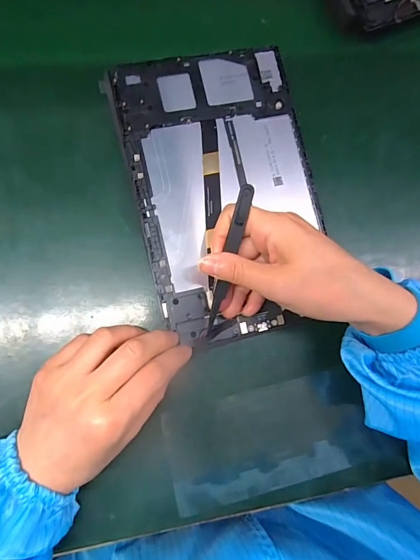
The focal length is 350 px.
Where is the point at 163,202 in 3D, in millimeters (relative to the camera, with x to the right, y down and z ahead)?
(-38, -64, 289)

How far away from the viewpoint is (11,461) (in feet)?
0.753

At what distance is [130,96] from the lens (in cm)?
29.3

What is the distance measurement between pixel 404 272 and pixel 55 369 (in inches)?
11.92

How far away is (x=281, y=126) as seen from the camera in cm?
31.0

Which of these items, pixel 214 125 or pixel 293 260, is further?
pixel 214 125

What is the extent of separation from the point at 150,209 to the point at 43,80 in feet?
0.517

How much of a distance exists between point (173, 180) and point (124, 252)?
7.2 cm

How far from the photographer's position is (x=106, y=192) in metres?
0.301

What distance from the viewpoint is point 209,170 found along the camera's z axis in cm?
29.7

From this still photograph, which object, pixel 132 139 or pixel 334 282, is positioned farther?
pixel 132 139

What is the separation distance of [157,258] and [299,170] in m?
0.146

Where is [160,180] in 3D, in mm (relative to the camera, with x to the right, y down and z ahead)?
(-40, -82, 291)

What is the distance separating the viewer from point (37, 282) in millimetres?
286

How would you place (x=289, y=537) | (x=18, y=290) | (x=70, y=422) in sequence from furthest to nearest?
(x=18, y=290) > (x=289, y=537) > (x=70, y=422)

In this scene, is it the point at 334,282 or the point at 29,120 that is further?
the point at 29,120

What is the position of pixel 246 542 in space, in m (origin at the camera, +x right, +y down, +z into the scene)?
(0.026, 0.184, 0.247)

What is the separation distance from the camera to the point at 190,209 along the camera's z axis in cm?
29.1

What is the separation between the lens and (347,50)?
13.20 inches

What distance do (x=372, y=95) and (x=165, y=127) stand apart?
20.2 cm

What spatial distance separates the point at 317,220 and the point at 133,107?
181mm

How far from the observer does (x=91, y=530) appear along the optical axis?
26.5 cm

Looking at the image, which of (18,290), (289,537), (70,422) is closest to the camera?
(70,422)
